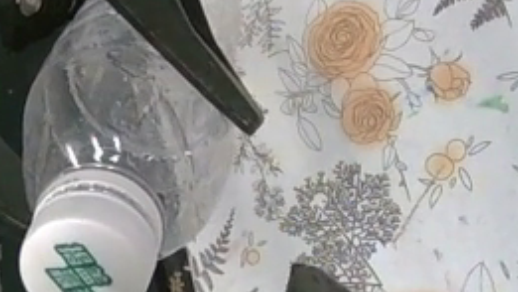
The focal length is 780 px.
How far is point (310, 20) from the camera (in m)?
0.395
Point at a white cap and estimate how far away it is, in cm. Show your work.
Position in the image: (94, 241)
Endpoints: (30, 226), (152, 267)
Size in pixels = √((152 − 30)² + (267 − 226)²) = 129 px
Real size ≈ 2.8 cm
Distance from the camera = focal length × real size / size in pixels = 780 × 2.8 / 129 = 16.9 cm
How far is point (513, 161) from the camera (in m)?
0.328
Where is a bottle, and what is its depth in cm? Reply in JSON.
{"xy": [129, 153], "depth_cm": 19.4}
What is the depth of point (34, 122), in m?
0.221
